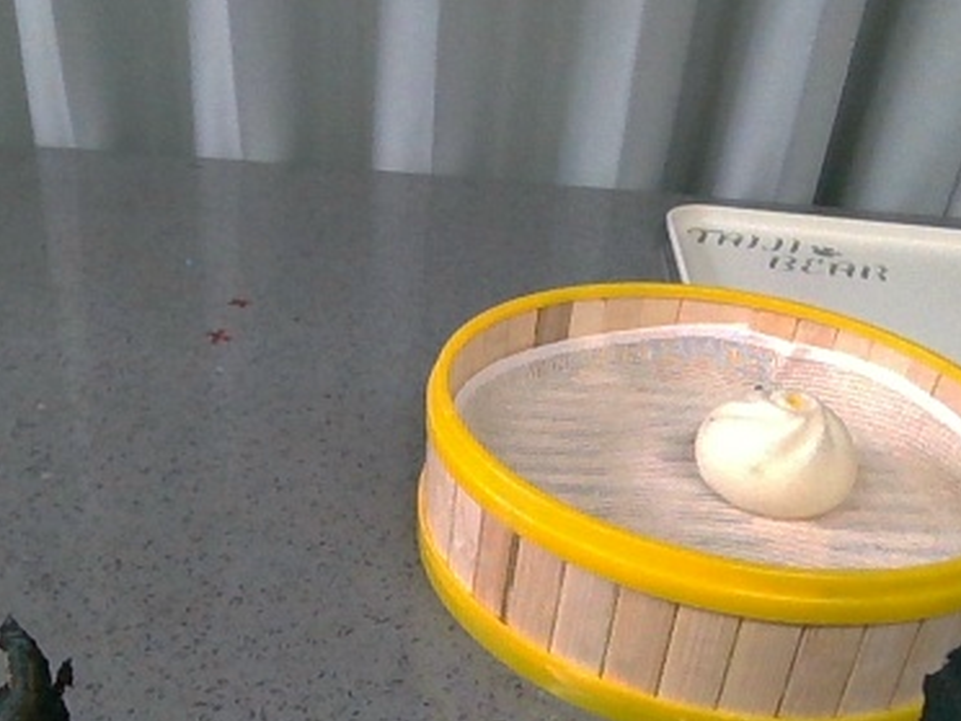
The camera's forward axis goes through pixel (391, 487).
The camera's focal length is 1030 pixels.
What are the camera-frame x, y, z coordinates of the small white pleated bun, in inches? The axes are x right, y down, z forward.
(5.5, -0.5, 14.5)
